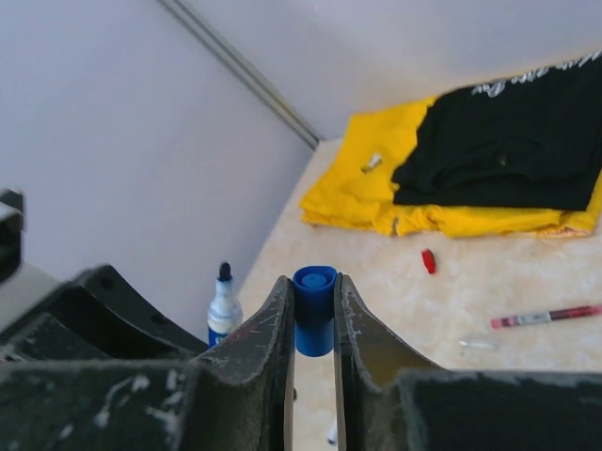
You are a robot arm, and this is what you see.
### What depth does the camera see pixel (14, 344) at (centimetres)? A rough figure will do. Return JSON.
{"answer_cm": 17}

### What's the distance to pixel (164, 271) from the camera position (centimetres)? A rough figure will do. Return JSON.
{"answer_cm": 80}

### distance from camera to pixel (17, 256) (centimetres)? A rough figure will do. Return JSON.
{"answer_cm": 20}

